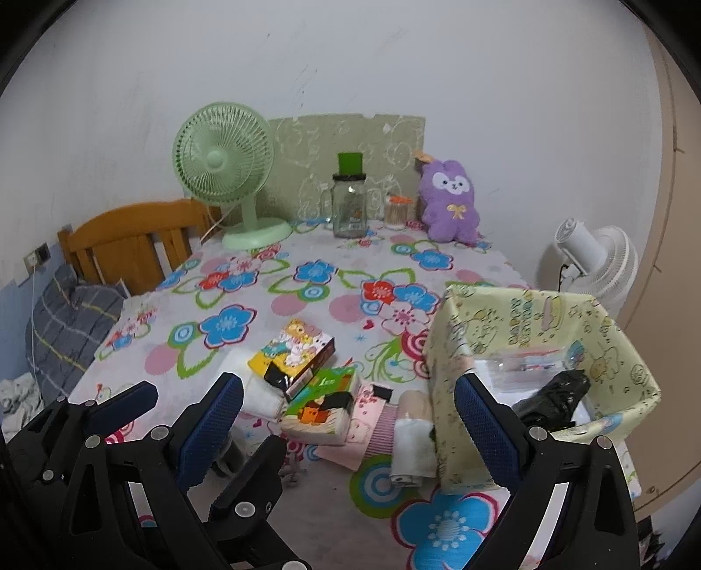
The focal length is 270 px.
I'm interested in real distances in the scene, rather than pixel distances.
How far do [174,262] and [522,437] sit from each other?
0.951m

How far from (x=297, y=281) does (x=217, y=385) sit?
34.7 cm

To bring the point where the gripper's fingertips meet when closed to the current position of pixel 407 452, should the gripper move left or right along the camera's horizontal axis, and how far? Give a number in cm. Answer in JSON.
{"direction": "right", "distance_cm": 4.5}

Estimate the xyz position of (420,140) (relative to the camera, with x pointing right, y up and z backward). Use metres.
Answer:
(0.180, 0.398, -0.573)

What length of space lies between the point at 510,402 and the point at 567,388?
6.2 cm

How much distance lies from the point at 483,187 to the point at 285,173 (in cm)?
53.2

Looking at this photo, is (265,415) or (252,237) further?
(252,237)

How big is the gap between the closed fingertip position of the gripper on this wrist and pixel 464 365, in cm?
7.8

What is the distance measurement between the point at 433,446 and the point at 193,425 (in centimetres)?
18.5

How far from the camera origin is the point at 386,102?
0.522 m

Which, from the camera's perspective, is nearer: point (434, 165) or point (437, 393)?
point (437, 393)

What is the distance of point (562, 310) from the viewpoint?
8.69 inches

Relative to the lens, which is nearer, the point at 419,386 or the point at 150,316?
the point at 419,386

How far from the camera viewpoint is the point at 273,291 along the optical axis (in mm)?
415

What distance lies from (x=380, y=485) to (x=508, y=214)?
0.760 metres

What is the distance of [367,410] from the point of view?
0.229m

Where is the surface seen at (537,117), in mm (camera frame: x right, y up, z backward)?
(524, 507, -477)

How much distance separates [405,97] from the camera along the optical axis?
510mm

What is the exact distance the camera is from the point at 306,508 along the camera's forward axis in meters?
0.161

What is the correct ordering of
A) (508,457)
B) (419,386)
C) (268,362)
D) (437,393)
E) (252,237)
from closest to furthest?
1. (508,457)
2. (437,393)
3. (268,362)
4. (419,386)
5. (252,237)

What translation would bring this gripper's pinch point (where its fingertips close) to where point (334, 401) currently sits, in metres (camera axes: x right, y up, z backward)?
(-0.012, -0.047, -0.082)

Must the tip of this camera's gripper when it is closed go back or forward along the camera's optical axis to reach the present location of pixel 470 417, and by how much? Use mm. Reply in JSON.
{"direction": "back", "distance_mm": 36}

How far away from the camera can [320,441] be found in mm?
197

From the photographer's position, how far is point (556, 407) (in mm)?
160

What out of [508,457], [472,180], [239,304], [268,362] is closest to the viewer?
[508,457]

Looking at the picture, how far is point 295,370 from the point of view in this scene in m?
0.228

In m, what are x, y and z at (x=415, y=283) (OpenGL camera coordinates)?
(0.107, 0.027, -0.425)
